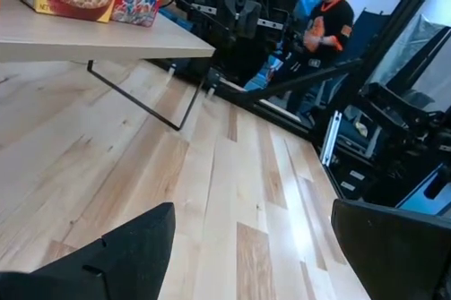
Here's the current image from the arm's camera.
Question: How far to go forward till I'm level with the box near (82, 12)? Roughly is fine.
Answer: Approximately 0.17 meters.

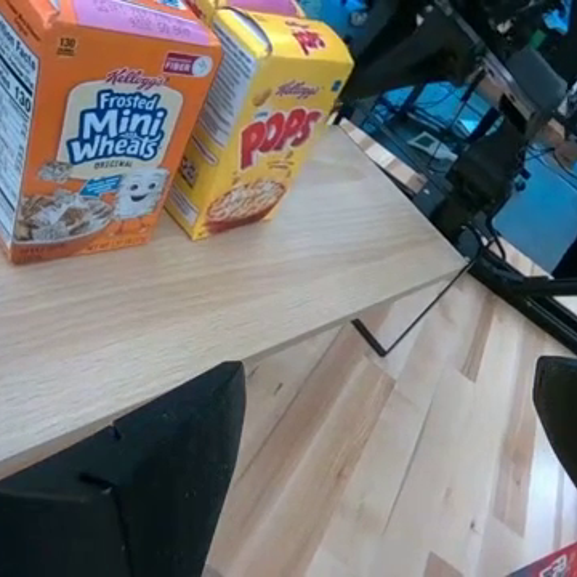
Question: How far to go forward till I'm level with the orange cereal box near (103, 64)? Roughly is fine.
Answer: Approximately 0.11 meters.

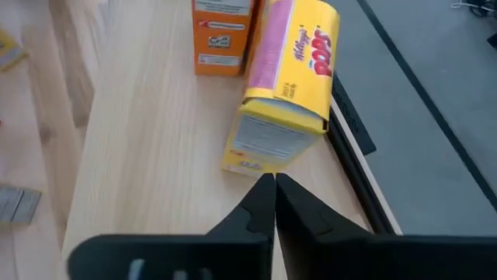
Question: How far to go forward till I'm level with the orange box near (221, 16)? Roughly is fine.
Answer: Approximately 0.10 meters.

